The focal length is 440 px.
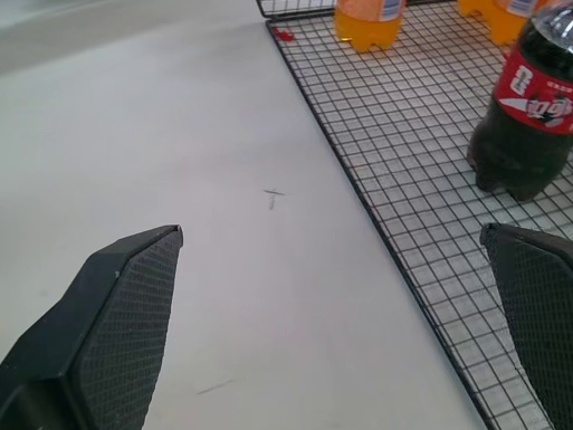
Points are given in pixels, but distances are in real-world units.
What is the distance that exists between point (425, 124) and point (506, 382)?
20.3cm

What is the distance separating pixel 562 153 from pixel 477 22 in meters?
0.251

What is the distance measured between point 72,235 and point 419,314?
21.3 cm

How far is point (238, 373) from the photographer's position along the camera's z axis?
0.224m

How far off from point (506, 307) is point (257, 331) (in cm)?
16.6

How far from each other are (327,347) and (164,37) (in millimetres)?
328

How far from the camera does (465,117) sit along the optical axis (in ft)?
1.180

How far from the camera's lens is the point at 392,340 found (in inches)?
9.39

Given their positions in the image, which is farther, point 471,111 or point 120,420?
point 471,111

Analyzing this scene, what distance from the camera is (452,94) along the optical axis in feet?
1.242

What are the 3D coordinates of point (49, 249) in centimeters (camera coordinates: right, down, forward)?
(-14.2, 2.1, 26.5)

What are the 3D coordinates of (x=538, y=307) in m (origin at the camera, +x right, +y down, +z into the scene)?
(0.045, 0.017, 0.078)

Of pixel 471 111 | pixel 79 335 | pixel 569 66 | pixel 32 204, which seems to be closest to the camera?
pixel 79 335

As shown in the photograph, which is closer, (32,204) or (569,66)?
(569,66)

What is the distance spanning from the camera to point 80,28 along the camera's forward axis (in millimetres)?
419

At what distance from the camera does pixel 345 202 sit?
0.296m

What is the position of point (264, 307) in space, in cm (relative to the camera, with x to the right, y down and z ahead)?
(-1.2, 5.2, 24.7)

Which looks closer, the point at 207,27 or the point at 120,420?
the point at 120,420

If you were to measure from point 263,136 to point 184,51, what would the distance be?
13.5 cm

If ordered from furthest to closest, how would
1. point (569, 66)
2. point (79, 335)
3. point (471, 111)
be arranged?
point (471, 111) > point (569, 66) > point (79, 335)

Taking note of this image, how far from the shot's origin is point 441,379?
22.6 cm

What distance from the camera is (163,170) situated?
1.010 feet

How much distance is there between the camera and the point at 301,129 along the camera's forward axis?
13.42 inches
